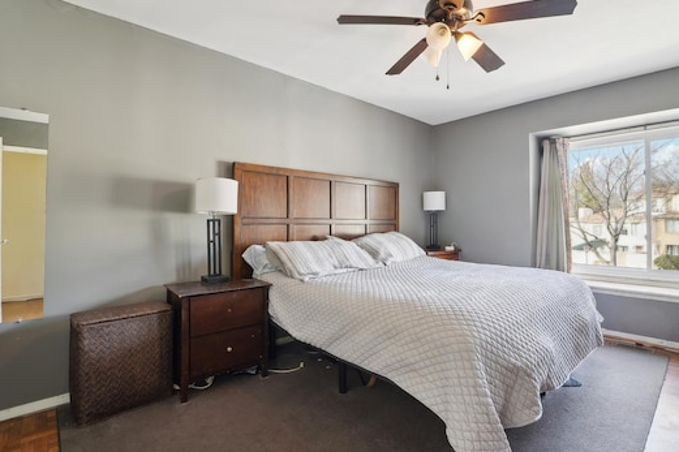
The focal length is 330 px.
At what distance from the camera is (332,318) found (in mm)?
2136

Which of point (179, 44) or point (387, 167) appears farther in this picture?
point (387, 167)

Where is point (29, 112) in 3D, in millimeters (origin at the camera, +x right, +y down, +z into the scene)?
(-1910, -707, 2158)

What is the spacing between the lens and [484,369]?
4.57 ft

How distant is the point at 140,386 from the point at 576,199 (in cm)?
477

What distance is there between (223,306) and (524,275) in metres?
2.30

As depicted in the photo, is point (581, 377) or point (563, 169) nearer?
point (581, 377)

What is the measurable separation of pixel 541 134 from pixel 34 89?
479 cm

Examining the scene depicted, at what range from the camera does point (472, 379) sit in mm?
1362

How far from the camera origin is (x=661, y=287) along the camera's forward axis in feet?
10.9

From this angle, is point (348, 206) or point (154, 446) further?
point (348, 206)

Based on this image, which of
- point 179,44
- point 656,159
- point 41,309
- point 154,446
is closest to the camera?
point 154,446

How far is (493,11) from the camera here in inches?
67.7

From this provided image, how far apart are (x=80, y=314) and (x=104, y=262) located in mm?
384

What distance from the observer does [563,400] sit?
216 cm

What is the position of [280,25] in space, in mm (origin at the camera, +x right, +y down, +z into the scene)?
(-423, -1488, 2433)

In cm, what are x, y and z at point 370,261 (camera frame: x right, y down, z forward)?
(32, 34, 321)

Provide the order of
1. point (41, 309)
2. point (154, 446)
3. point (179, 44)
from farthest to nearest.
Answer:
point (179, 44) → point (41, 309) → point (154, 446)

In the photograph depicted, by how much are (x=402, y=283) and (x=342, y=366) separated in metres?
0.71

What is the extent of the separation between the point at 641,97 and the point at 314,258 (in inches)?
140

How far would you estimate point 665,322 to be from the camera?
3.05m

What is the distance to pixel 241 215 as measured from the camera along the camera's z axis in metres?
2.99

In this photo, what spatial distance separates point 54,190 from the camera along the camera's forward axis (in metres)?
2.24
